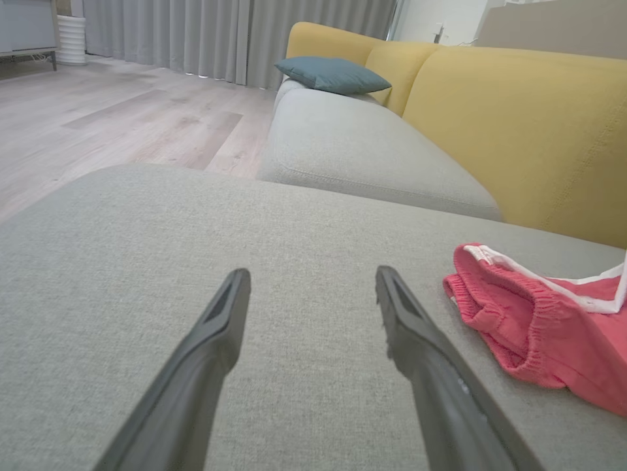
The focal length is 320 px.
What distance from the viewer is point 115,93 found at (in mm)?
2146

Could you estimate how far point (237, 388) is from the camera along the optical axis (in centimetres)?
19.1

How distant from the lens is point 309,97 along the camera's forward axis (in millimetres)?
1278

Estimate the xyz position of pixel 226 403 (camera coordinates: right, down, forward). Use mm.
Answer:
(-52, 100, 183)

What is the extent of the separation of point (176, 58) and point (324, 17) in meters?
1.58

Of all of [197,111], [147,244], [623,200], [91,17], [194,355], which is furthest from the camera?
[91,17]

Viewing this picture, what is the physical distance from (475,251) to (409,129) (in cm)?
101.0

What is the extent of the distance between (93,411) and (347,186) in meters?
0.57

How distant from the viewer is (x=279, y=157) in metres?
0.70

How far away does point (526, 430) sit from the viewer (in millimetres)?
204

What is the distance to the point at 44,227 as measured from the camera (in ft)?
0.96

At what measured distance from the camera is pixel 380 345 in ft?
0.78

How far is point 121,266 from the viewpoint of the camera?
259 millimetres

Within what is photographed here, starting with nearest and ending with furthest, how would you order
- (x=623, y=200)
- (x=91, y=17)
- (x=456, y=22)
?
(x=623, y=200), (x=456, y=22), (x=91, y=17)

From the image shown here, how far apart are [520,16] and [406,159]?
1148mm

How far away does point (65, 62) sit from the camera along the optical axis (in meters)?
2.60

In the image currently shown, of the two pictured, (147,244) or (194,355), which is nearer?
(194,355)

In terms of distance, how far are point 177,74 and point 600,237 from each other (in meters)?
3.61

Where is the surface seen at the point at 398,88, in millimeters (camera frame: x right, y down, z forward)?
(446, -767, 1696)

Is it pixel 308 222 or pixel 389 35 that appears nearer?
pixel 308 222

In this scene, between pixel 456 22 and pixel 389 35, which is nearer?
pixel 456 22

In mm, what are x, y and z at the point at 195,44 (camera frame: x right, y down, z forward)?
(-1209, -1955, 3298)

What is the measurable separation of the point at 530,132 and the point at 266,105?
2414 millimetres
